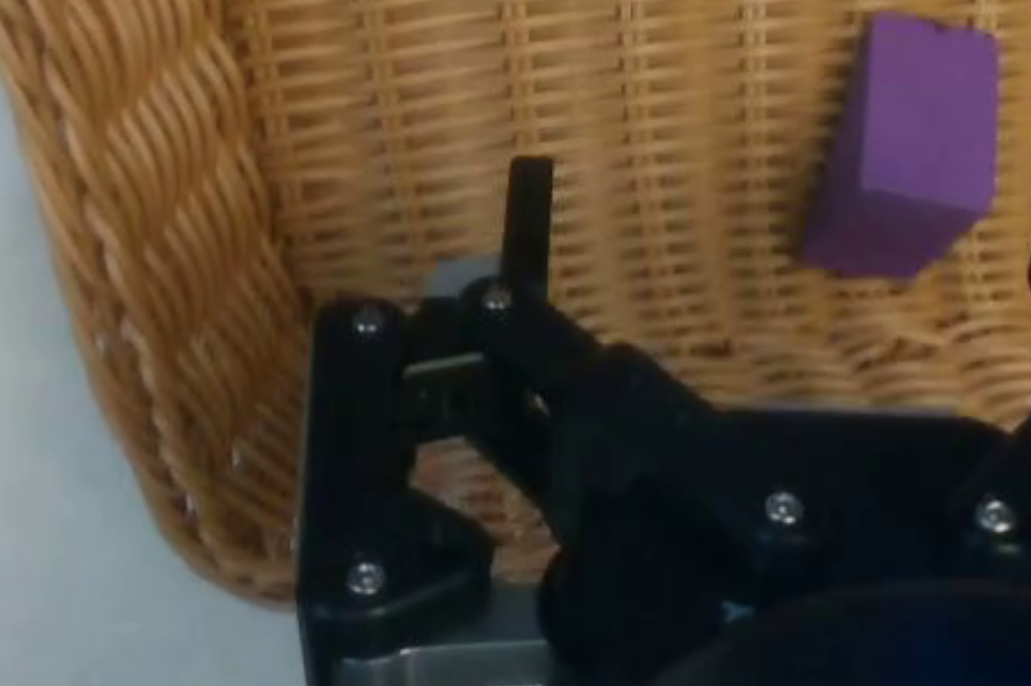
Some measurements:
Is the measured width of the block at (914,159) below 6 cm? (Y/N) Y
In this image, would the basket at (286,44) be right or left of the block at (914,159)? left
